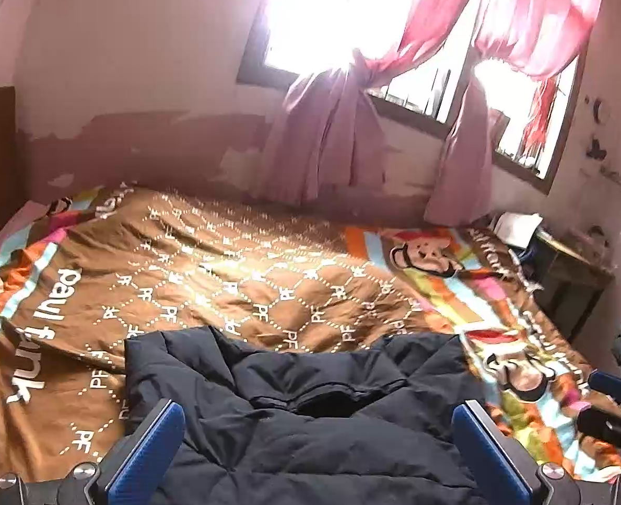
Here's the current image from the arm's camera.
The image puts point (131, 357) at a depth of 1.1 feet.
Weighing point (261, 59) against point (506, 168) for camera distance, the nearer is point (261, 59).
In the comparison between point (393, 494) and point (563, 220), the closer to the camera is point (393, 494).
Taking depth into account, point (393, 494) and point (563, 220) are 7.5 feet apart.
